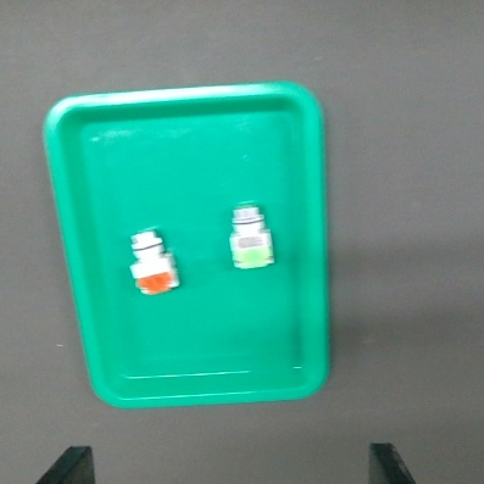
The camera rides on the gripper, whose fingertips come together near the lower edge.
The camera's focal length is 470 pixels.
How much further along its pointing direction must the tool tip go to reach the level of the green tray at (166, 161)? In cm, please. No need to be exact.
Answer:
roughly 33 centimeters
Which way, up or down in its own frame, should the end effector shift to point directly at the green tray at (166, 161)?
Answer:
up
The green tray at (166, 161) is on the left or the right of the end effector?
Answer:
left
